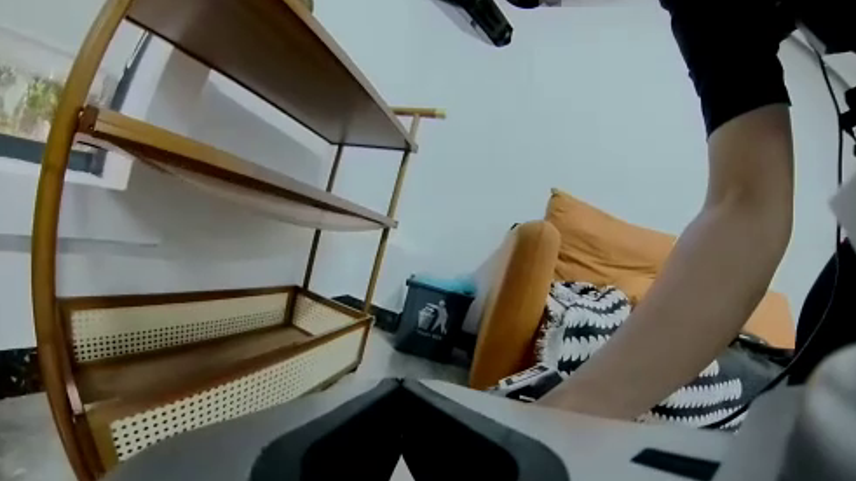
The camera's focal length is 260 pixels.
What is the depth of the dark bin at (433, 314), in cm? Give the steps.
True size ≈ 22.7 cm
Edges: (403, 312), (460, 326)
Size in pixels = sqrt((460 - 403)^2 + (326 - 312)^2) = 59 px
Depth = focal length * true size / size in pixels = 260 * 22.7 / 59 = 100.0 cm
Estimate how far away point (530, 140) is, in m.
1.09
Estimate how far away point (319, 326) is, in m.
0.77
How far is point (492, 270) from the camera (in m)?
1.12
